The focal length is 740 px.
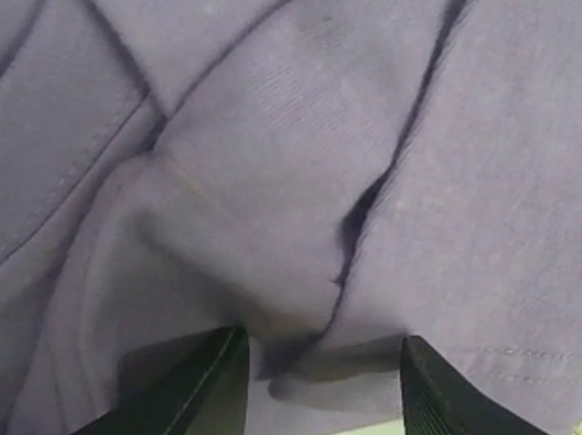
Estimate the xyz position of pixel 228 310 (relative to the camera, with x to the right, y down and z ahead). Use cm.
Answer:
(-1.1, 1.6, 13.0)

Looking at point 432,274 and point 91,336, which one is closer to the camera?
point 91,336

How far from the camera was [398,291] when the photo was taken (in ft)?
0.458

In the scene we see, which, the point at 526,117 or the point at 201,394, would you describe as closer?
the point at 201,394

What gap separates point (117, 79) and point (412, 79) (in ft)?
0.157

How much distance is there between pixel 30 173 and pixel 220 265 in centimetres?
3.2

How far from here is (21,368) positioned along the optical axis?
0.124 meters

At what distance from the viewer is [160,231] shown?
0.111m

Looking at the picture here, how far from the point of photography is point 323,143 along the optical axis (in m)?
0.120

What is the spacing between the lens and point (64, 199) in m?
0.110

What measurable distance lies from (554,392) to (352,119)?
90mm

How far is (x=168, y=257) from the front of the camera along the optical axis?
4.54 inches

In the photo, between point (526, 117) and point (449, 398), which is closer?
point (449, 398)

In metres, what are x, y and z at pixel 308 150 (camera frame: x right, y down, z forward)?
(0.003, -0.010, 0.118)

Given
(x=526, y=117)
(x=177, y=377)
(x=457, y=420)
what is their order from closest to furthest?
(x=457, y=420)
(x=177, y=377)
(x=526, y=117)

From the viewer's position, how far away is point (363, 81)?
119mm

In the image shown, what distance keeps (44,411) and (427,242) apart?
0.243 feet

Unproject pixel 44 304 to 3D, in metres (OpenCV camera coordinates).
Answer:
(-0.040, 0.014, 0.120)

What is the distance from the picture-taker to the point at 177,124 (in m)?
0.110

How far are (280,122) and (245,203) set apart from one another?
0.014 meters

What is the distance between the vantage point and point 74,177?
109 mm

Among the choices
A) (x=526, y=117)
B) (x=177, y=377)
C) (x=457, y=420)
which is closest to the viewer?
(x=457, y=420)
